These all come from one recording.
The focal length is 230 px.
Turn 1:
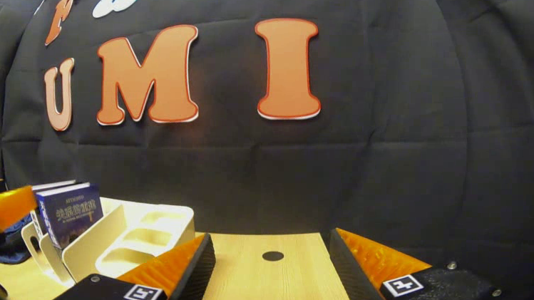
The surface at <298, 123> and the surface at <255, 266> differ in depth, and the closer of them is the surface at <255, 266>.
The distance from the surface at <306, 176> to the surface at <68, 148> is 86.6 centimeters.
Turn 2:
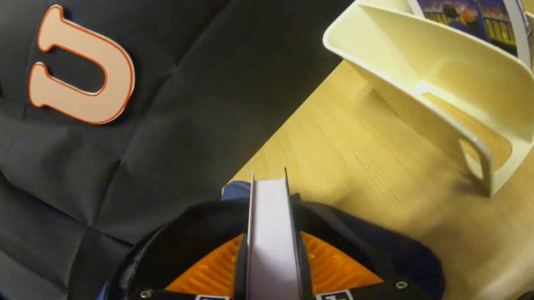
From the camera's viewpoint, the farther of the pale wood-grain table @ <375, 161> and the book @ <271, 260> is the pale wood-grain table.
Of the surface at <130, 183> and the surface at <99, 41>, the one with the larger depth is the surface at <130, 183>.
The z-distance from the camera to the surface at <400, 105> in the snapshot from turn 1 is 55.2 centimeters.
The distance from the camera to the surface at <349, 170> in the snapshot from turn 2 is 38.4 centimeters.
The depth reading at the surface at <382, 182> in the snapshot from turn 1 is 59.6 centimeters.
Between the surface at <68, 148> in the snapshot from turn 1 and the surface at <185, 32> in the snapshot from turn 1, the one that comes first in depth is the surface at <185, 32> in the snapshot from turn 1.
